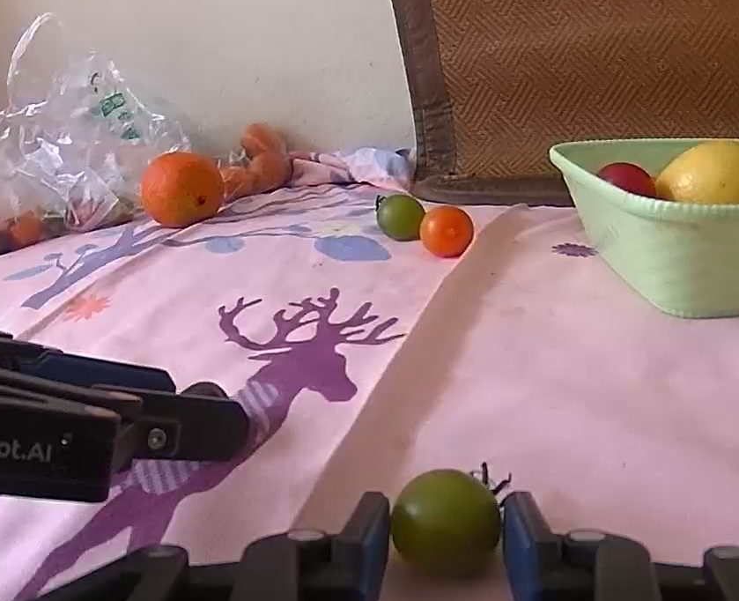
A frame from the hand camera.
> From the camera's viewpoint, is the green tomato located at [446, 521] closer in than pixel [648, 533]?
yes
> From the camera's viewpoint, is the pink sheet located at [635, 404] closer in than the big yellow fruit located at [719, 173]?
yes
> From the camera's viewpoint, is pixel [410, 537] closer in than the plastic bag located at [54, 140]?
yes
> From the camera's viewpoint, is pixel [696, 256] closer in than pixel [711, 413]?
no
